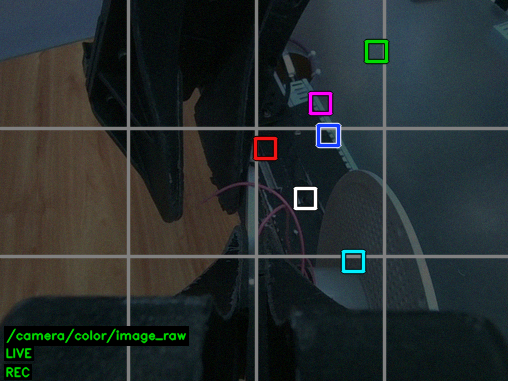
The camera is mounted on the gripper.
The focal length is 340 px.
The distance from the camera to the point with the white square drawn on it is four hundred thirty-six millimetres.
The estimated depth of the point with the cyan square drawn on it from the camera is one hundred ninety-four millimetres.
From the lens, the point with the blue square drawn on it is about four hundred eighty millimetres away.
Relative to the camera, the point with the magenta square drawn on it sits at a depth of five hundred fourteen millimetres.
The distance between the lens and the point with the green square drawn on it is five hundred sixty-four millimetres.
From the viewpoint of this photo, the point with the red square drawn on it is four hundred eighty-two millimetres away.
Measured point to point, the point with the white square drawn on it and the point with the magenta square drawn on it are one hundred sixty-five millimetres apart.
